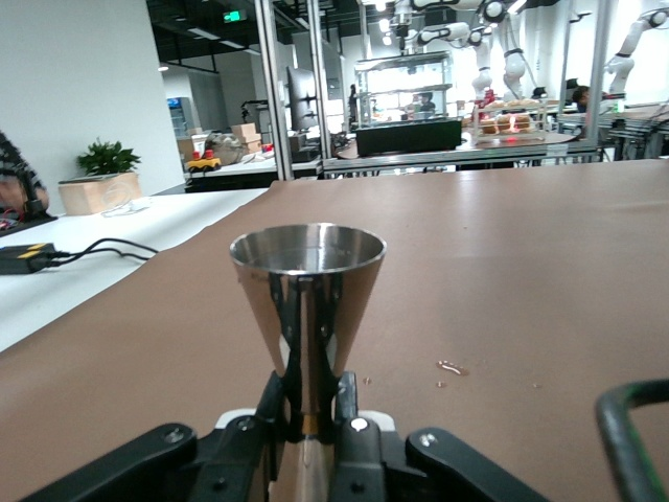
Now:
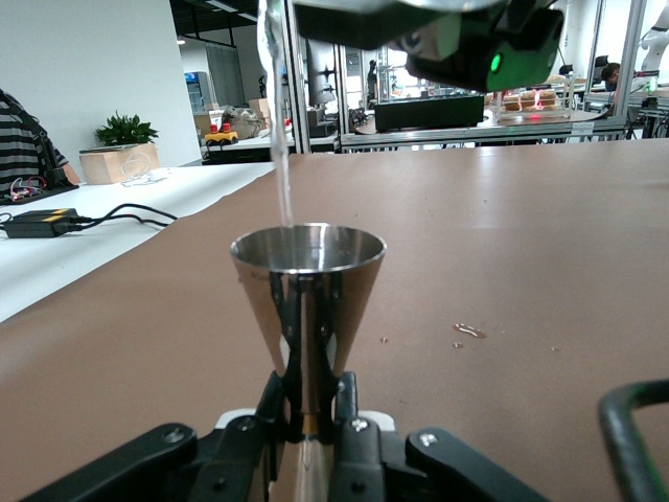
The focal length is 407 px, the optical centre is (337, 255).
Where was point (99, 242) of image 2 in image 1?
[77, 278]
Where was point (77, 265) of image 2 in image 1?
[54, 304]
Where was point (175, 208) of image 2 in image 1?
[156, 241]
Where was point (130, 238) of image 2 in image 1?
[109, 274]
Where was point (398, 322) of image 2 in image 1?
[382, 360]
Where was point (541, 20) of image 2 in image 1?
moved
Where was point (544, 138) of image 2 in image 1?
[521, 160]
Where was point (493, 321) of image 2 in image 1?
[476, 357]
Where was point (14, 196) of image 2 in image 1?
out of view
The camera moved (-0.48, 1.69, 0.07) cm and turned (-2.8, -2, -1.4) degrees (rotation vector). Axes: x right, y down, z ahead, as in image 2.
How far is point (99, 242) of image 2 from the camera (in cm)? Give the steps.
Same point in image 1: (77, 278)
Lens distortion: small
With the camera's turn undone = (77, 278) rotated by (2.8, 2, 1.4) degrees = (97, 252)
Disparity in y = 252 - 242 = 10 px
Pixels from centre = 252 - 255 = -3 px
Depth = (focal length * move down - pixels from centre * move ahead) / disparity = (407 * 1.69 - (-3) * 0.07) / 10 = (687.83 - (-0.21)) / 10 = 688.04 / 10 = 68.8 cm
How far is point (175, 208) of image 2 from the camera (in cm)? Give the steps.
Same point in image 1: (156, 241)
Lens distortion: small
With the camera's turn undone = (156, 241) rotated by (2.8, 2, 1.4) degrees = (173, 217)
Disparity in y = 217 - 208 = 9 px, too small to triangulate
Depth by eye: about 86.0 cm
